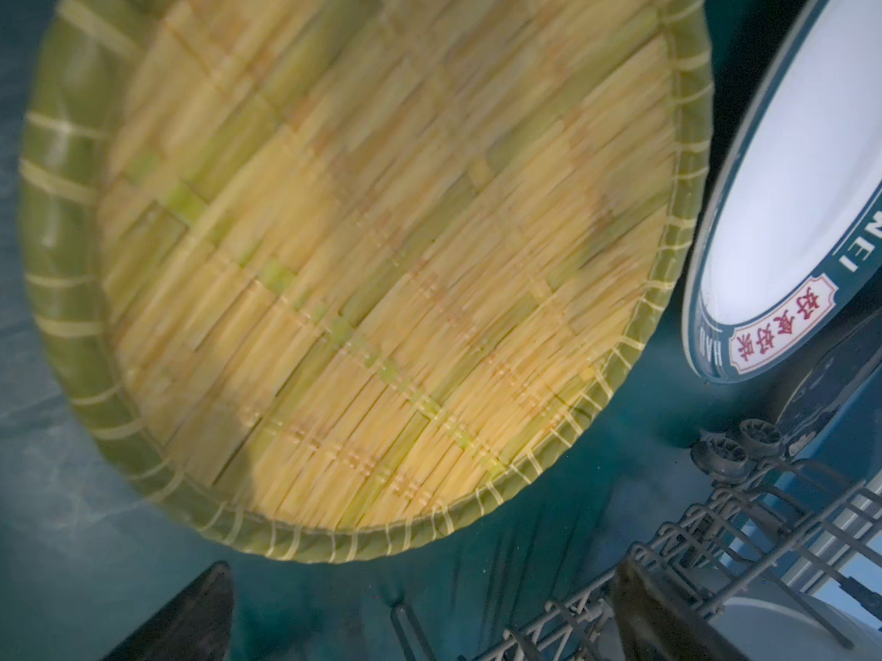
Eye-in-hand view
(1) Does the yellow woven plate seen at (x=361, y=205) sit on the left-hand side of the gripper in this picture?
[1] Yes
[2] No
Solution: 1
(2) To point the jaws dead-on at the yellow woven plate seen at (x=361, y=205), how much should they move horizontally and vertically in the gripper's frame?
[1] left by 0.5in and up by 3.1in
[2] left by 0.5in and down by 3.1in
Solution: 1
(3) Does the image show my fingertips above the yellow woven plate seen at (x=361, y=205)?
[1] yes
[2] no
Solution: 2
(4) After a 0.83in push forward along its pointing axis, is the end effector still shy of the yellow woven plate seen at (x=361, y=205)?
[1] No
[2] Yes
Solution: 2
